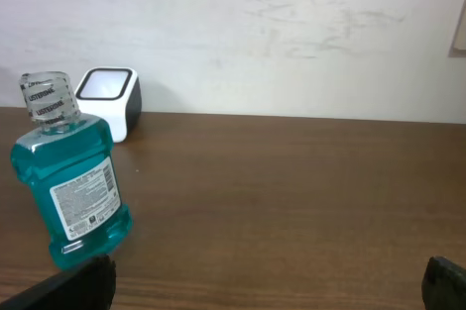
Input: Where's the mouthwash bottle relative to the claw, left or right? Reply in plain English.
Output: Looks like left.
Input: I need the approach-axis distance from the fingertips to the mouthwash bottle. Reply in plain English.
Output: 15.1 cm more.
